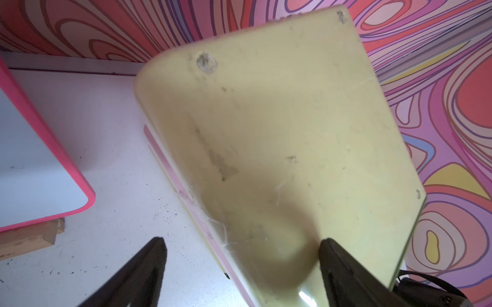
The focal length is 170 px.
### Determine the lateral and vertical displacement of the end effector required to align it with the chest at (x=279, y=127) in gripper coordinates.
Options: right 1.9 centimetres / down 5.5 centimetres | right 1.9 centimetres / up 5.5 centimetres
right 1.9 centimetres / up 5.5 centimetres

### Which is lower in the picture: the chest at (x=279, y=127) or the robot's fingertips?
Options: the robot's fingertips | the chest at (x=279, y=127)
the robot's fingertips

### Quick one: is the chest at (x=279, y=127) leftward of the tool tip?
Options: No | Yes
No

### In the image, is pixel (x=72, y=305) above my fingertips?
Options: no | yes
no

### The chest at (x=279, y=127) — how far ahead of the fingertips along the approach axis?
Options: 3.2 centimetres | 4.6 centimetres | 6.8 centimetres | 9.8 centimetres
3.2 centimetres

